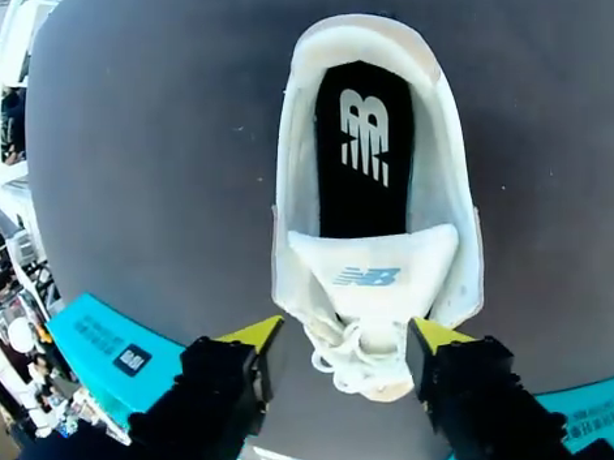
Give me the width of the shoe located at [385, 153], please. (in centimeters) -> about 9.4 centimeters
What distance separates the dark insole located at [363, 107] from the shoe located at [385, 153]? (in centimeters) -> about 3.0 centimeters
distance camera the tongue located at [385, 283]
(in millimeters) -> about 121 millimeters
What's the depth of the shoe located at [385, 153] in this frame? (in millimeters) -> about 160 millimeters
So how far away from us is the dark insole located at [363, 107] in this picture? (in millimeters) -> about 153 millimeters
